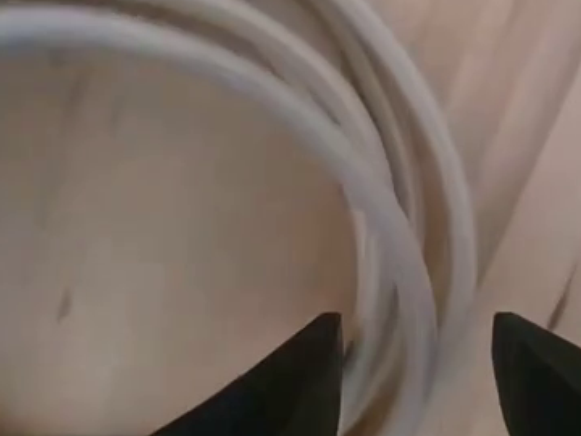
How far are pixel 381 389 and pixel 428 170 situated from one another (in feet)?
0.17

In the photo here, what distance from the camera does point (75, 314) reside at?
0.395 ft

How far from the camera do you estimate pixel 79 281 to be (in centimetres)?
11.9

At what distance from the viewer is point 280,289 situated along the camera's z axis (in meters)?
0.12

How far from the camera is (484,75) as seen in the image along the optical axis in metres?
0.11

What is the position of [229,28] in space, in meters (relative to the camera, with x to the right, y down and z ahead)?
(-0.011, -0.035, 0.103)

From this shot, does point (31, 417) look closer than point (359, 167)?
No

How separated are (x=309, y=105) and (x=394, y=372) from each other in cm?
6.3

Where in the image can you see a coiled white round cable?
[386,230]

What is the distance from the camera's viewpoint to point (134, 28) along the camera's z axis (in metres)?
0.10

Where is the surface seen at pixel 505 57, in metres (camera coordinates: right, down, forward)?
(0.047, -0.035, 0.109)

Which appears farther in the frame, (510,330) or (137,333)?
(137,333)

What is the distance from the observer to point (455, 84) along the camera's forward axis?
4.35 inches

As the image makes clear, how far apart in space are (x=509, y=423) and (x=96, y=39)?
10.0 cm

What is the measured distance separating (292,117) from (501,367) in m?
0.06

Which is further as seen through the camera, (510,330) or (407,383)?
(407,383)

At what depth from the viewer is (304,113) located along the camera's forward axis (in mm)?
101

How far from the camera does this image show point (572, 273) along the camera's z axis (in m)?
0.12
